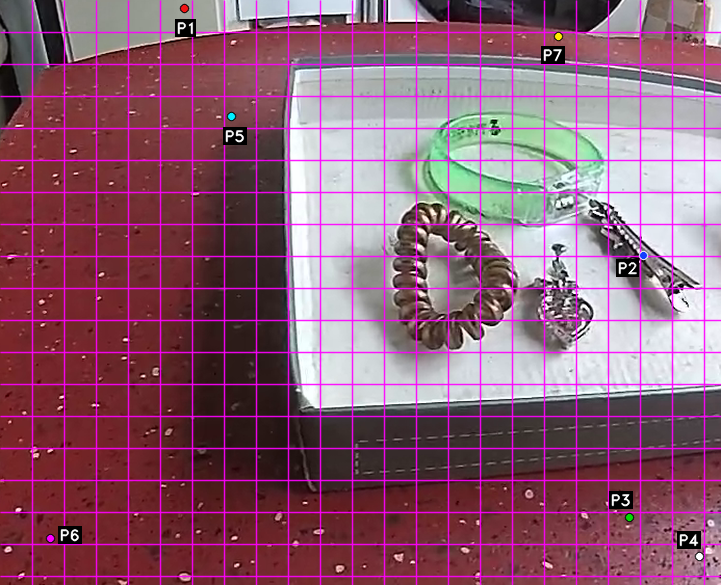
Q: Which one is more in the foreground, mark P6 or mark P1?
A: mark P6
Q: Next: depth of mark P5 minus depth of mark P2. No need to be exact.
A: 10 cm
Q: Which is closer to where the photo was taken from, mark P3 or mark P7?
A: mark P3
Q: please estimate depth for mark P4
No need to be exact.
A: 14 cm
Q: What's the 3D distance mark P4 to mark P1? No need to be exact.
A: 100 cm
